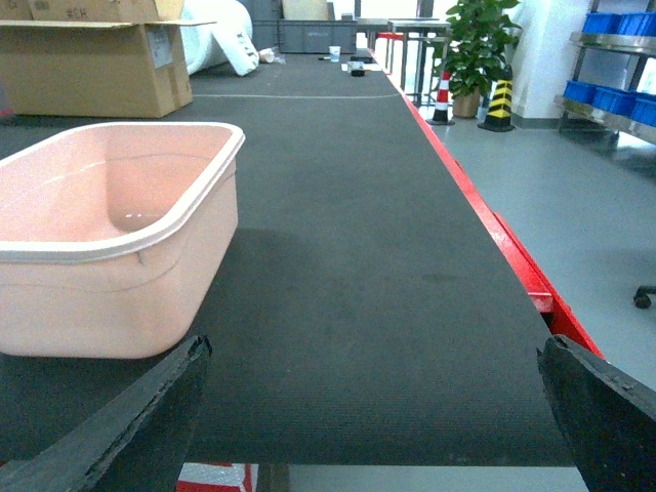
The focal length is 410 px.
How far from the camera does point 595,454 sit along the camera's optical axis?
0.083 meters

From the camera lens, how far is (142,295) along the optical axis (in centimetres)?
32.6

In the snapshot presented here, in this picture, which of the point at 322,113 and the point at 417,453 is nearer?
the point at 417,453

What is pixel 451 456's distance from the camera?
1.091 ft

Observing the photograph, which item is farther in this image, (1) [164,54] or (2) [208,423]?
(1) [164,54]

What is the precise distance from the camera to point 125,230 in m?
0.582

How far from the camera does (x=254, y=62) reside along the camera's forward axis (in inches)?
79.97

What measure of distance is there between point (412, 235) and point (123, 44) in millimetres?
997

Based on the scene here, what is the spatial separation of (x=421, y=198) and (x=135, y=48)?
0.908m

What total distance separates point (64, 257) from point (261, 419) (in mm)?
195

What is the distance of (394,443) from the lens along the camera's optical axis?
33.4 cm

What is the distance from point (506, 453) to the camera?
1.092 feet

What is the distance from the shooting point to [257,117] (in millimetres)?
1228

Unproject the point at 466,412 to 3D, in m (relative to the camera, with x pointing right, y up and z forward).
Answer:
(0.112, -0.133, 0.346)

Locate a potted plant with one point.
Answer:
[475, 50]

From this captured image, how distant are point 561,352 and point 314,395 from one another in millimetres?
295

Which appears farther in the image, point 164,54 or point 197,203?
point 164,54

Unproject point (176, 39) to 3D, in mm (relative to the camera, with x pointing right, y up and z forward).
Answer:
(-492, 676, 1274)
